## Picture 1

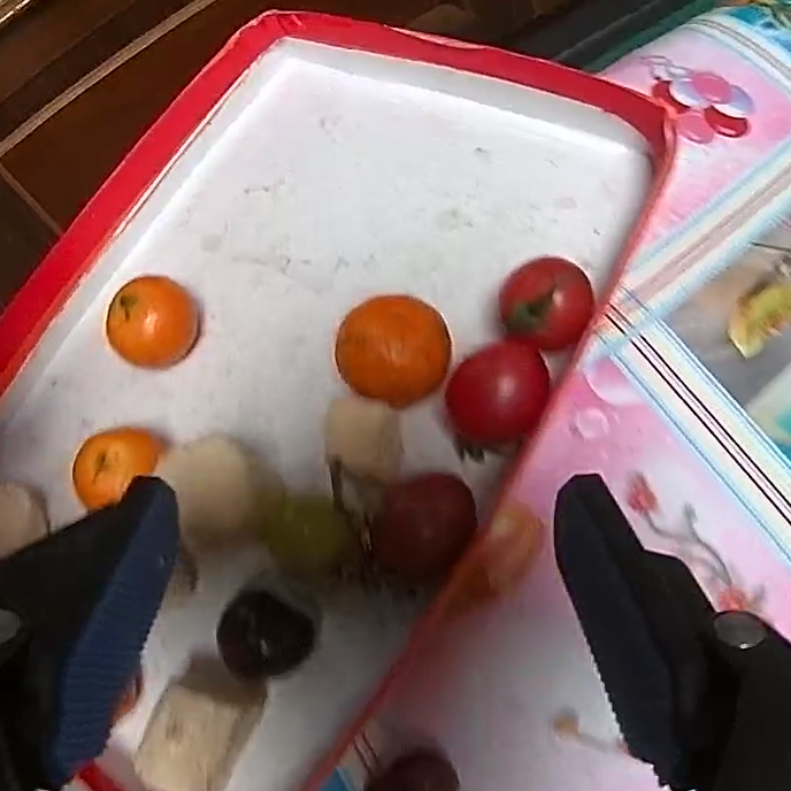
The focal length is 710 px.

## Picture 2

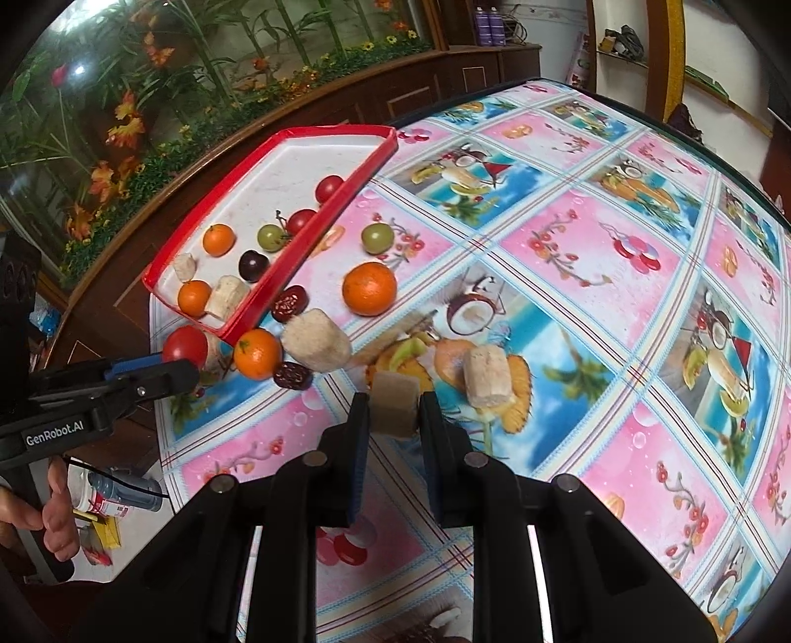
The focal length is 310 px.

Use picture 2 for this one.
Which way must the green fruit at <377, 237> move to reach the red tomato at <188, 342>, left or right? left
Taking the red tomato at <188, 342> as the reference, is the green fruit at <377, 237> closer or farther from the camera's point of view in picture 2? farther
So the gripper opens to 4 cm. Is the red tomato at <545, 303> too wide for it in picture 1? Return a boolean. false
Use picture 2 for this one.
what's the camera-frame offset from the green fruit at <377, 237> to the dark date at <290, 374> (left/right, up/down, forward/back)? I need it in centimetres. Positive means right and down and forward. -5.2, 9.6, -4.3
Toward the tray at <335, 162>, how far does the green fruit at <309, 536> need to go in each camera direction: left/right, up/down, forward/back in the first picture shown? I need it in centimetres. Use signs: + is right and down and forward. 0.4, -12.5, 9.7
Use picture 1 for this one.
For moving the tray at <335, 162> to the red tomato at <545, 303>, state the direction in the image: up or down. down
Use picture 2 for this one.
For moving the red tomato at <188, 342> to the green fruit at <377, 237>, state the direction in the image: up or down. up
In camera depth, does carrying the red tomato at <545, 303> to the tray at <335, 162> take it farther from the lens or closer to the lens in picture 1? farther
